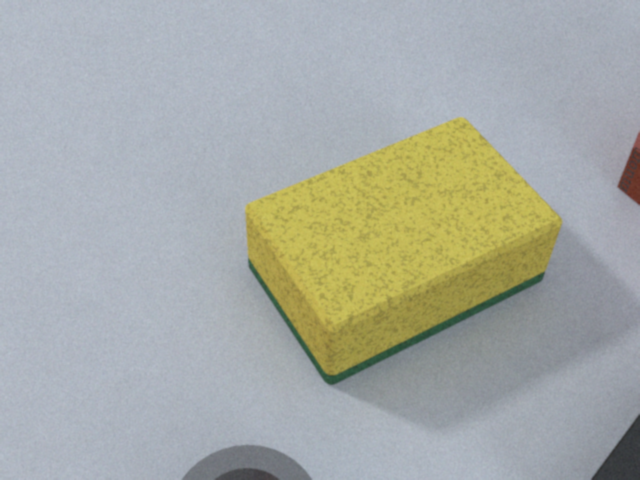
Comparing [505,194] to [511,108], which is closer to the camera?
[505,194]

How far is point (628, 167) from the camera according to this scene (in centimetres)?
40.0

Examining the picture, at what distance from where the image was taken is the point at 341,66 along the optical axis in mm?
459

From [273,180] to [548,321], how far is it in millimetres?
132

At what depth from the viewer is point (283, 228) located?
1.128 feet

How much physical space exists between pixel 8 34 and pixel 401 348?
262 mm

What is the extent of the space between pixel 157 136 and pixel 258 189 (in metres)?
0.06

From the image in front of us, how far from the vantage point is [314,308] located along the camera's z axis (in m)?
0.32

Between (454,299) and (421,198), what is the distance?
0.132ft

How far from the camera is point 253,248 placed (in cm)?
36.1

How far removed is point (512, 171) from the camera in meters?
0.36

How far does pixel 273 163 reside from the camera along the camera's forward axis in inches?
16.41

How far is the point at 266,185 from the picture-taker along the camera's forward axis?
1.340ft

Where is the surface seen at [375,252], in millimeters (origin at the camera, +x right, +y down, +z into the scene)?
(20, 5, 338)

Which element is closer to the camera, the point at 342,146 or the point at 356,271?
the point at 356,271

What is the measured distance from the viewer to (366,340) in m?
0.33

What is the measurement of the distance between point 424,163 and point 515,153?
7.6cm

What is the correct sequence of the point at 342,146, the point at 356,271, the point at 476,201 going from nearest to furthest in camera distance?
the point at 356,271, the point at 476,201, the point at 342,146

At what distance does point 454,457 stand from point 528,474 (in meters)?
0.03

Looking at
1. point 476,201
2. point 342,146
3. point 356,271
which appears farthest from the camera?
point 342,146

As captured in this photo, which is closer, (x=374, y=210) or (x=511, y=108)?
(x=374, y=210)

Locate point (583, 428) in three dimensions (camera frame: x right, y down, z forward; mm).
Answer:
(95, 68, 338)

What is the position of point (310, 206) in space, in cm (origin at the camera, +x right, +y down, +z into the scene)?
(-0.4, -1.3, 35.1)
